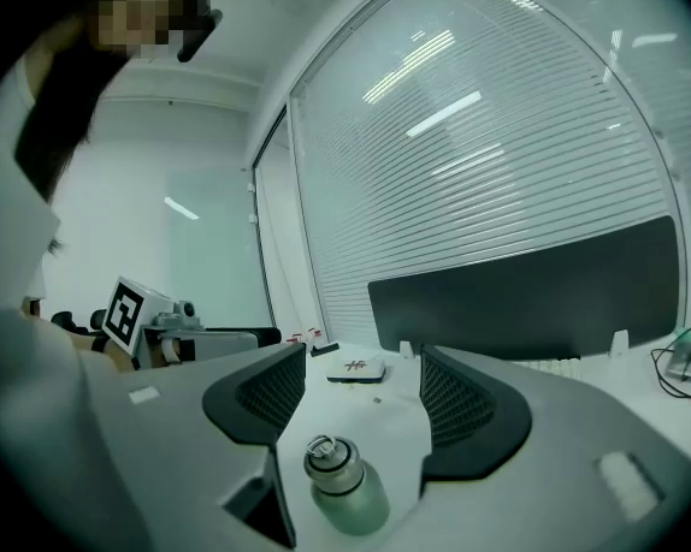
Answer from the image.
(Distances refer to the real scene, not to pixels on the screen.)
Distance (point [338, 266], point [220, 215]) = 1.4 m
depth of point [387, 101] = 0.4 m
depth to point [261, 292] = 1.6 m
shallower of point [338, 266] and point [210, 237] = Point [338, 266]
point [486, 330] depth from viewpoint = 0.3 m
